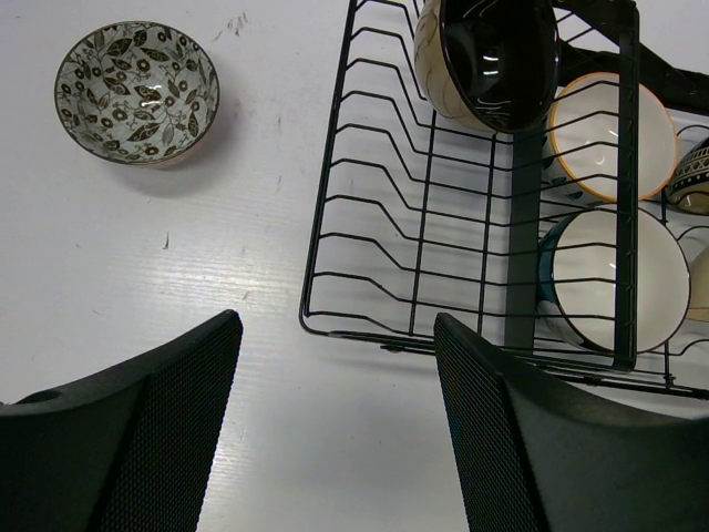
### Does the patterned bowl at pixel 136,88 measure less than 0.05 m from side to side?
No.

### Estimate depth: the dish rack. Report lengths in m.
0.396 m.

### Give me the direct distance from the patterned bowl at pixel 136,88 to the dish rack at pixel 434,211. Report lengths in m.
0.279 m.

